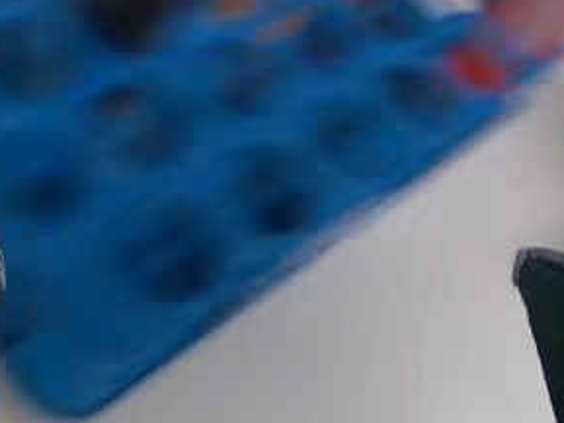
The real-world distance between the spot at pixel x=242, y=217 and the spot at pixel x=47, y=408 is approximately 75 mm.
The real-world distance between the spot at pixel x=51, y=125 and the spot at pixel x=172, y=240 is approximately 45 mm.
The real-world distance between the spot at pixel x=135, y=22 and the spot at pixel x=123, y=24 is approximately 3 mm.
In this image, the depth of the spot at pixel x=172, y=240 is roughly 198 mm.
